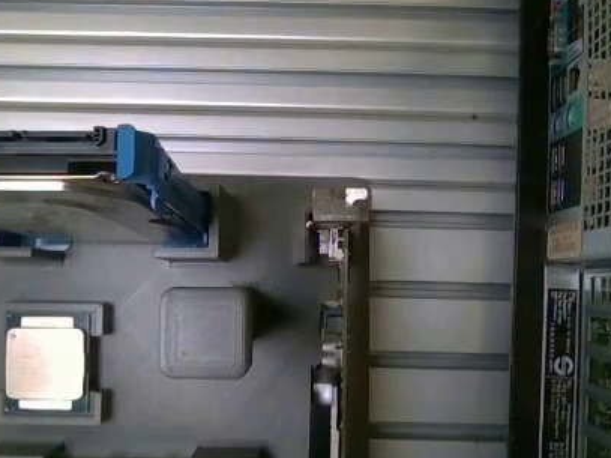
Query: Tell me how far into the scene the gpu at (331, 406) sits, measured from the camera.
Result: 24.7 centimeters
Query: Estimate the camera's range to the ribbed aluminium table at (233, 32).
Result: 34.7 centimeters
Query: How far off is the dark grey moulded parts fixture at (263, 406) from whoever took this picture?
Result: 31.6 centimeters
Query: Give me the range from the camera to point (485, 222).
Result: 33.7 centimeters
Query: Let me know the depth of point (479, 446).
Result: 32.2 centimeters
